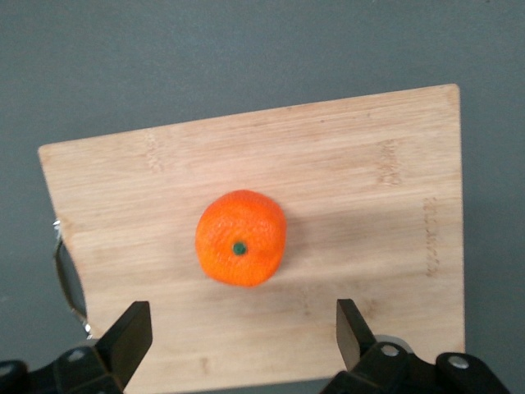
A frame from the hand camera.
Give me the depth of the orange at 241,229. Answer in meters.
Around 0.207 m.
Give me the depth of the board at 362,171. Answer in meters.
Around 0.250 m.
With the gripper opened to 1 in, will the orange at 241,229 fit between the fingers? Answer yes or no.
No
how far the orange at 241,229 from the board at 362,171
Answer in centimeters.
Around 10.9 cm.
